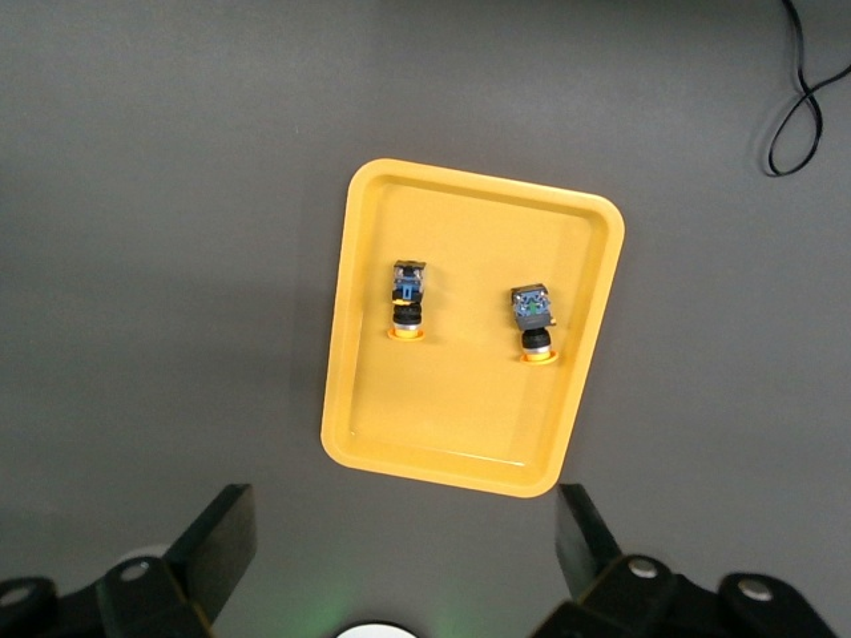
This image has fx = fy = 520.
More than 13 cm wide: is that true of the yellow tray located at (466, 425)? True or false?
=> true
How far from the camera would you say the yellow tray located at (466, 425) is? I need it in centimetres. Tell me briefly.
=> Roughly 57.9 cm.
